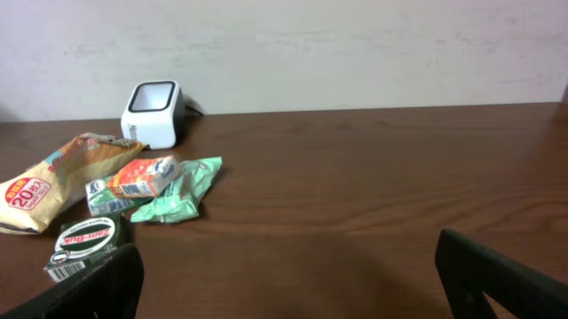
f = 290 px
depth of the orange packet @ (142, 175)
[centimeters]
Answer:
32.7 cm
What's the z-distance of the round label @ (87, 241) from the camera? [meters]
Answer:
0.297 m
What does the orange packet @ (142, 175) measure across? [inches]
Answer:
3.4 in
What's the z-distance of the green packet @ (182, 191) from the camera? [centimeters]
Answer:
33.9 cm
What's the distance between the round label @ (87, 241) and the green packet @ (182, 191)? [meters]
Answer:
0.106 m
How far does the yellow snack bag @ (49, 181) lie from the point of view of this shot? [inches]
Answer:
12.9 in
